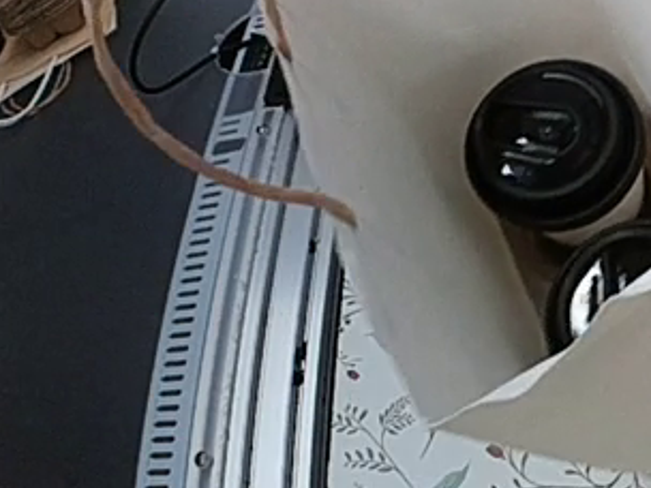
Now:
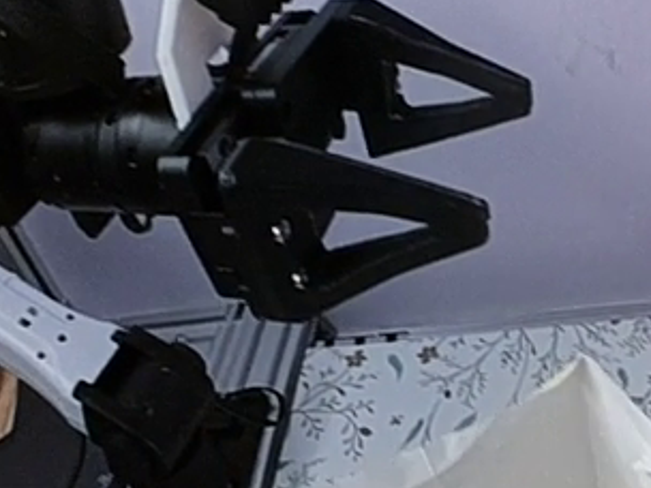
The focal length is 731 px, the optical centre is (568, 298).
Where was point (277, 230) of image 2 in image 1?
out of view
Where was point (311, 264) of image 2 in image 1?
moved
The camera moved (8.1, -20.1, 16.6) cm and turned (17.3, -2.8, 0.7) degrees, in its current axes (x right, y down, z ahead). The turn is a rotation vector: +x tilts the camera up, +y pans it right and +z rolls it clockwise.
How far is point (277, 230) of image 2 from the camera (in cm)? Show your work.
Match in image 1: out of view, so can't triangulate
Depth ~ 21.1 cm
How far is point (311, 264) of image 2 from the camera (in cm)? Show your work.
Match in image 1: it moved, so can't triangulate
Depth ~ 22.8 cm
